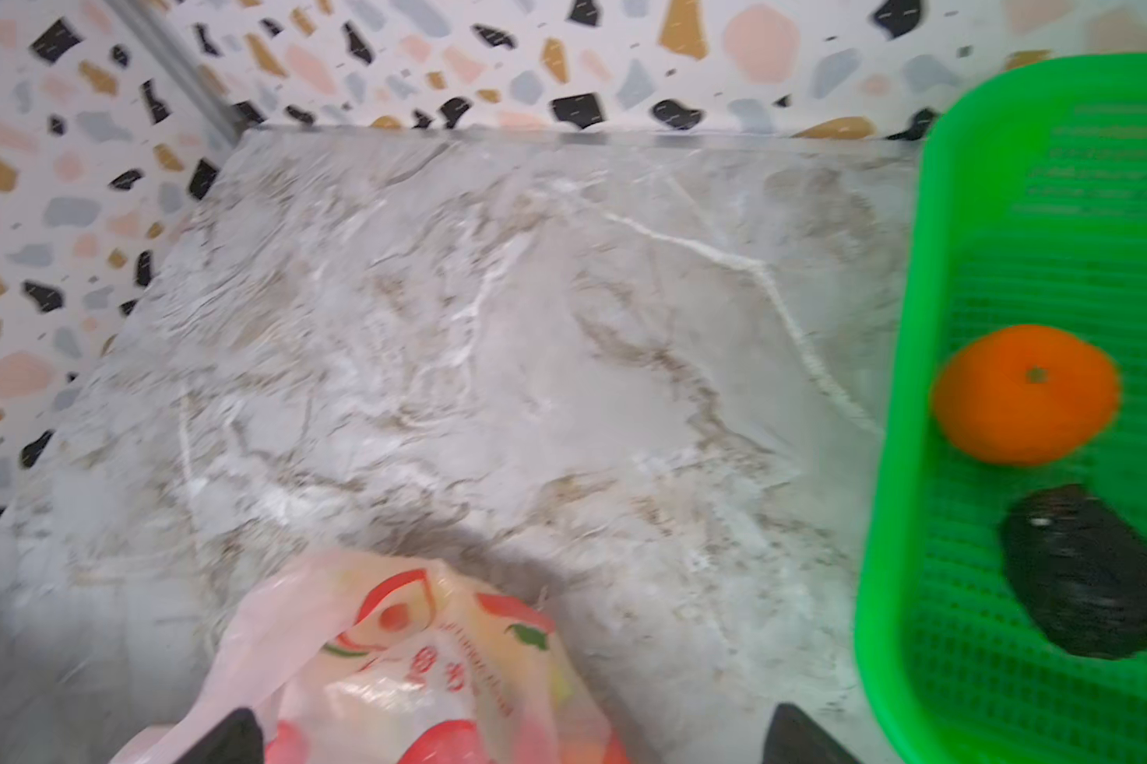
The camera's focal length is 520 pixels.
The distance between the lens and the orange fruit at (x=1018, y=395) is 273 millimeters.
